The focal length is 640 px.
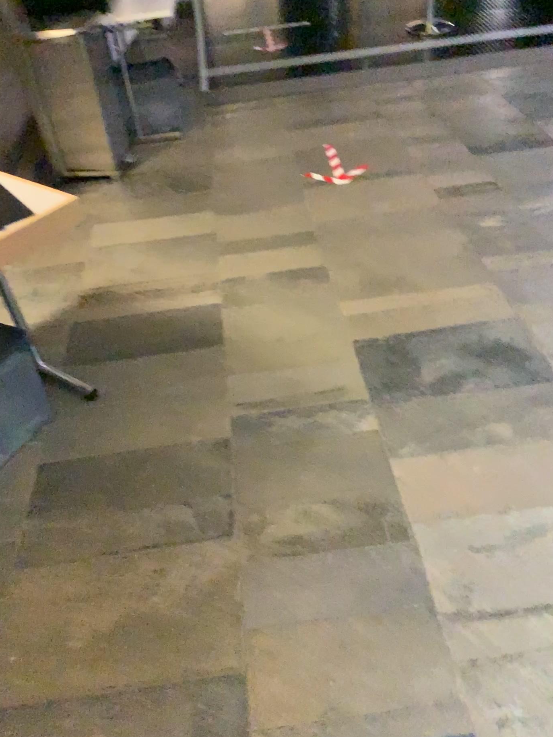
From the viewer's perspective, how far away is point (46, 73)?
10.6ft

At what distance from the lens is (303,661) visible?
1446 millimetres

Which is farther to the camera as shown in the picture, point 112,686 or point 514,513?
point 514,513

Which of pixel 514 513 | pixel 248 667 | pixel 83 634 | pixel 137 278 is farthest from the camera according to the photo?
pixel 137 278

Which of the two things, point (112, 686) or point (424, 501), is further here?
point (424, 501)

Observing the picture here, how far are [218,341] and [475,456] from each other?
101 cm

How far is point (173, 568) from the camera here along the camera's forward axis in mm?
1658

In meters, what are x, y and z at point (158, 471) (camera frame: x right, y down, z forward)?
(-0.35, 0.31, 1.93)

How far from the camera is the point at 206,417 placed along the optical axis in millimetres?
2078

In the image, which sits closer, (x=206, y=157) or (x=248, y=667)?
(x=248, y=667)

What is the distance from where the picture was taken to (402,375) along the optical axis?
7.01 feet

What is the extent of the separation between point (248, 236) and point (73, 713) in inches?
81.9

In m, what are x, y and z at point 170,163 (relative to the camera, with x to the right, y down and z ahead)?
(-0.62, -1.19, 3.70)

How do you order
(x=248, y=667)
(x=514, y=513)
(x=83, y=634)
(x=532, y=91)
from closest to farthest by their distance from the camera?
(x=248, y=667) → (x=83, y=634) → (x=514, y=513) → (x=532, y=91)

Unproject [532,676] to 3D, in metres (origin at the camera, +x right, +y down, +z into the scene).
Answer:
(0.55, 0.66, 1.38)

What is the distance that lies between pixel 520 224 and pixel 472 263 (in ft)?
1.42

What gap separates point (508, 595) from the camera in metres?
1.52

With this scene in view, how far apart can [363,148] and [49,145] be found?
5.75ft

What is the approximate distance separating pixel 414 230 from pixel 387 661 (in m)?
1.95

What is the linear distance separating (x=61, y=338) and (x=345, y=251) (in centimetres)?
124

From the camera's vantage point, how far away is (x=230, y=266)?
9.07ft

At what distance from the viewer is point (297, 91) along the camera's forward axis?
4782 millimetres

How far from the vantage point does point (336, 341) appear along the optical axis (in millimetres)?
2325
